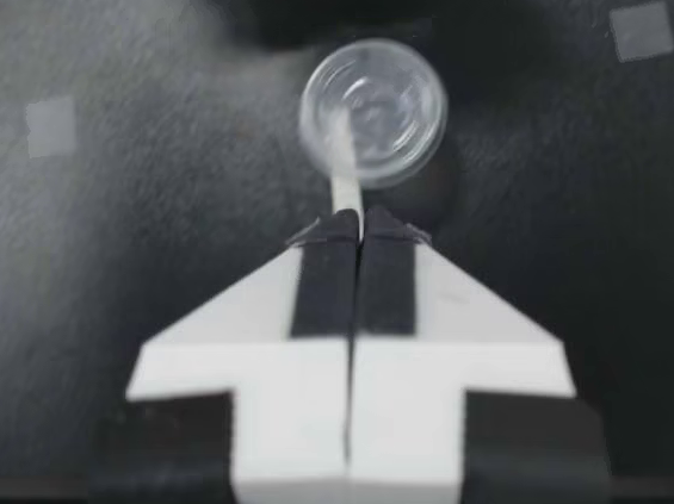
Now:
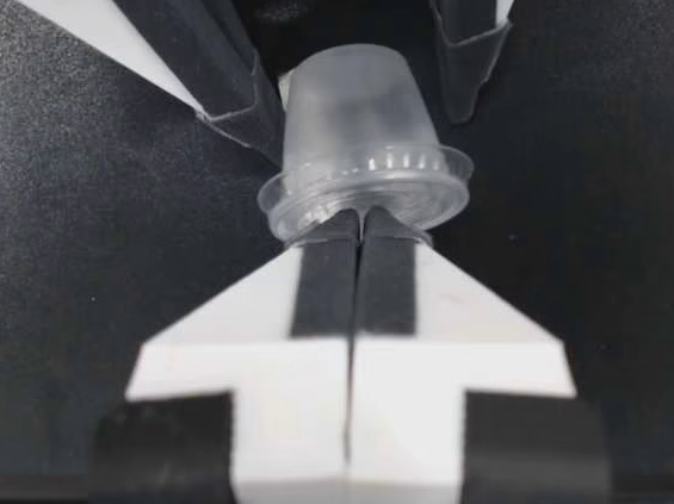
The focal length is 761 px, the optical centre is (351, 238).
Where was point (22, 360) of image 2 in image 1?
[114, 311]
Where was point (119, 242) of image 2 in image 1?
[198, 225]
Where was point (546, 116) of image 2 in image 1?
[509, 147]
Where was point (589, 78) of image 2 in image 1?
[538, 123]
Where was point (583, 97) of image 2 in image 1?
[534, 136]
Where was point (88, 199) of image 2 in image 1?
[178, 194]
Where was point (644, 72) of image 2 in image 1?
[575, 121]
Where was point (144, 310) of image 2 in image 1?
[212, 275]
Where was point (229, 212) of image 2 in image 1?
[281, 206]
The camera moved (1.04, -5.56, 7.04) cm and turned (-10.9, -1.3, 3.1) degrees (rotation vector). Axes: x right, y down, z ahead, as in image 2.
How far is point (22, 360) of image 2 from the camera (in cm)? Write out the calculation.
Same point in image 1: (114, 311)
Lens distortion: small
Corrected for the turn = (114, 311) rotated by (10.9, 1.3, -3.1) degrees = (134, 178)
Disparity in y = 178 - 360 = -182 px
Pixels from centre = 178 - 238 = -60 px
Depth = (focal length * move down - pixels from centre * move ahead) / disparity = (761 * (-5.56) - (-60) * 7.04) / (-182) = (-4231.16 - (-422.4)) / (-182) = -3808.76 / (-182) = 20.9 cm
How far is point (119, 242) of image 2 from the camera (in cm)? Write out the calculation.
Same point in image 1: (198, 225)
Lens distortion: small
Corrected for the turn = (198, 225) rotated by (10.9, 1.3, -3.1) degrees = (209, 86)
Disparity in y = 86 - 242 = -156 px
Pixels from centre = 86 - 238 = -152 px
Depth = (focal length * move down - pixels from centre * move ahead) / disparity = (761 * (-5.56) - (-152) * 7.04) / (-156) = (-4231.16 - (-1070.08)) / (-156) = -3161.08 / (-156) = 20.3 cm
